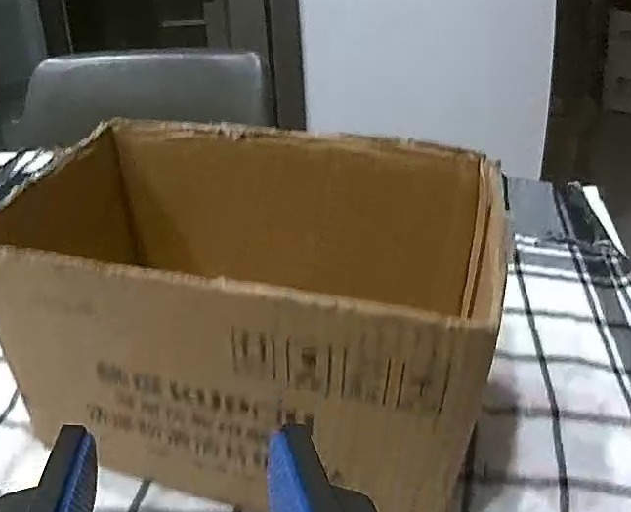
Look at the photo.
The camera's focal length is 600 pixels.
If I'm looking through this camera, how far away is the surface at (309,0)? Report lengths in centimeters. 129.5 cm
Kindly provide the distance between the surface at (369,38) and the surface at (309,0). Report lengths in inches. 6.4 in
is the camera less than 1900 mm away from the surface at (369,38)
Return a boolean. true
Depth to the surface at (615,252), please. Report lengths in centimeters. 50.8 cm
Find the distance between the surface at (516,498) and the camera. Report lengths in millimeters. 300 mm
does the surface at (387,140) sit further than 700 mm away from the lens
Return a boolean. false
